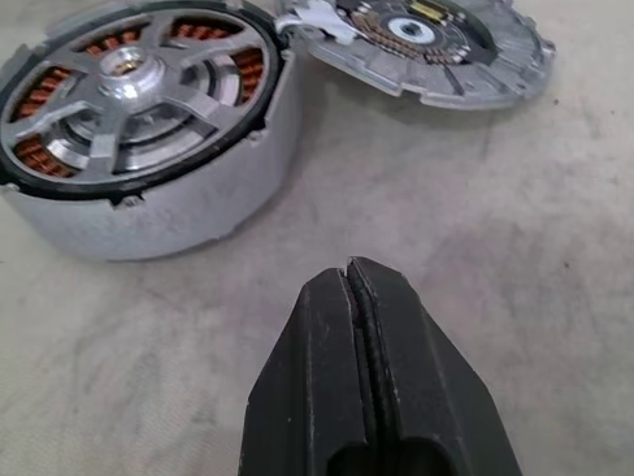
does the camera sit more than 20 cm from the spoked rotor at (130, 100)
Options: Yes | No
No
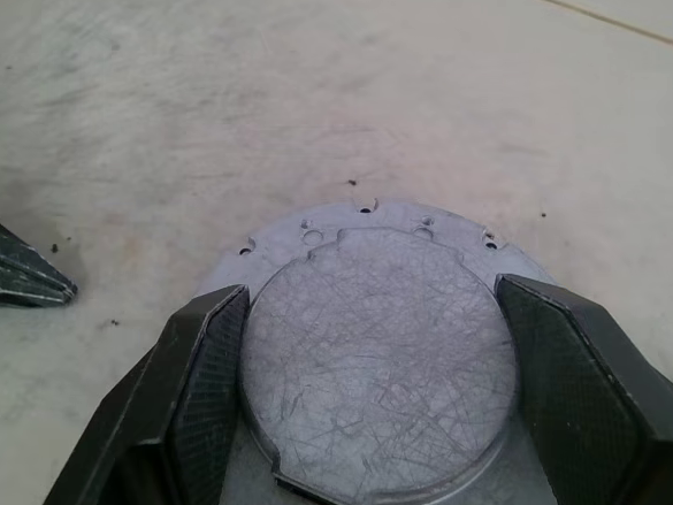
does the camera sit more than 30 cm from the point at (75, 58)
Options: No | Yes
No
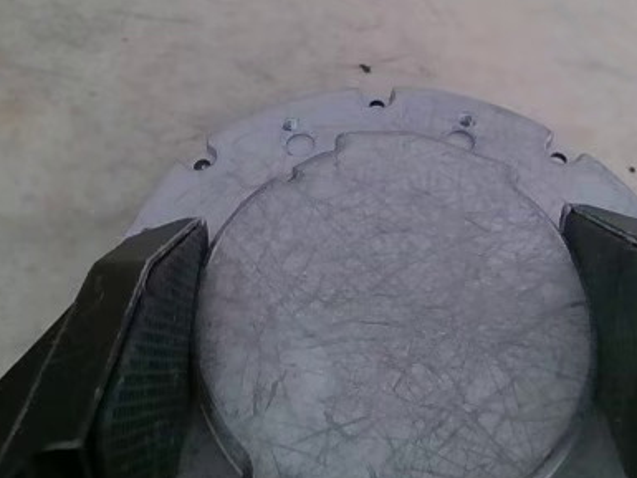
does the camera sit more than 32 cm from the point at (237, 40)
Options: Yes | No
No
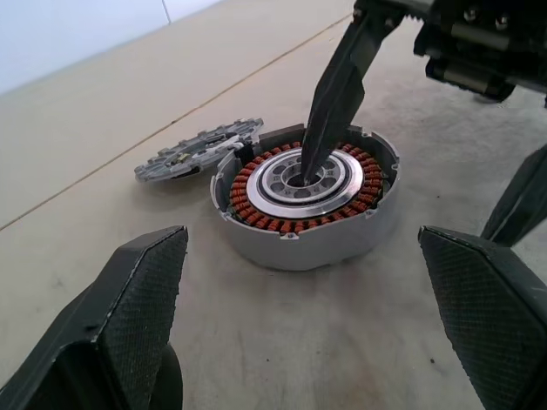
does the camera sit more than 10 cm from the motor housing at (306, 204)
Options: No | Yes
Yes
